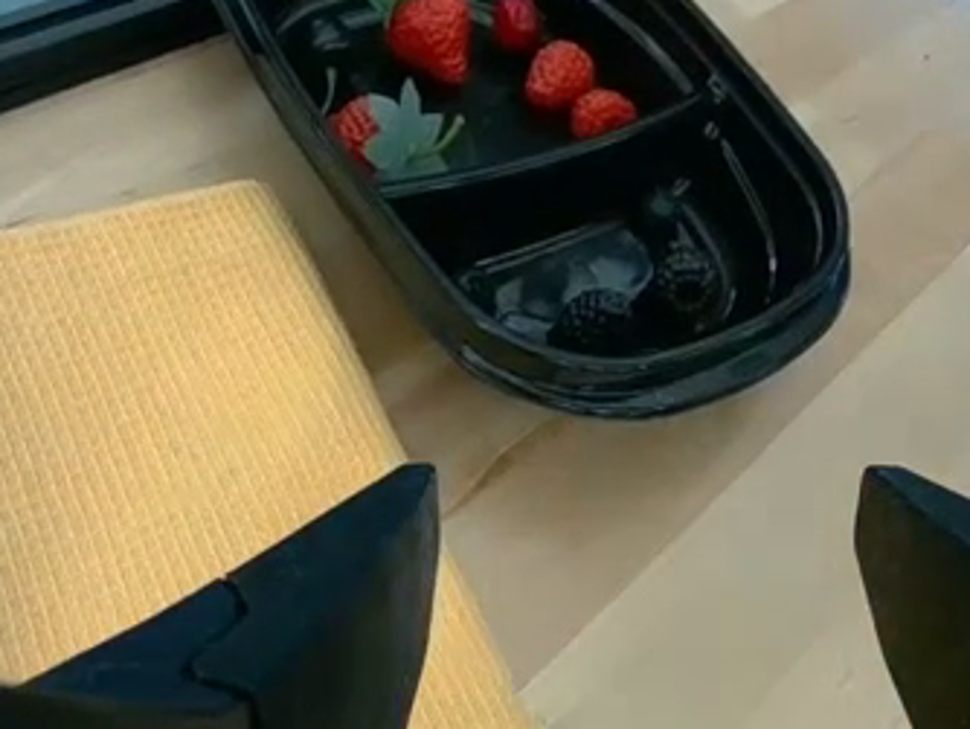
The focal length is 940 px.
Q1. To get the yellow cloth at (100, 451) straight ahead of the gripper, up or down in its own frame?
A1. The gripper should go down.

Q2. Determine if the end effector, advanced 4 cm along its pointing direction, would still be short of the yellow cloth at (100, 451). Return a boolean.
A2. true

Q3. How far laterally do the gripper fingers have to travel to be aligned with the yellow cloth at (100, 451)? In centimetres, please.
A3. About 11.1 cm left.

